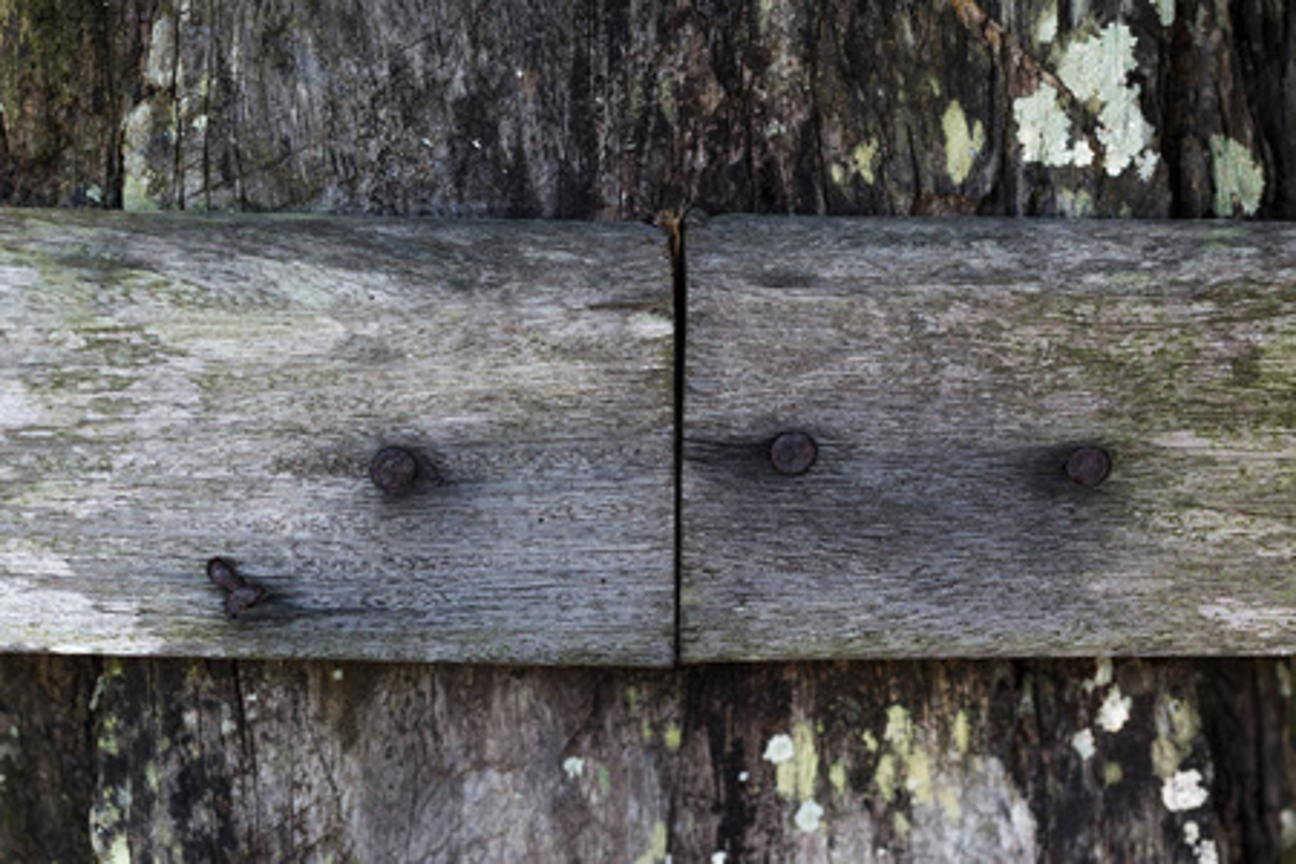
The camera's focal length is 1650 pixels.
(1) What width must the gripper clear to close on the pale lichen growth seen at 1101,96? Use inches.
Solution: 1.5
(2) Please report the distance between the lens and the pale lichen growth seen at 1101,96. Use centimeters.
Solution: 45.6
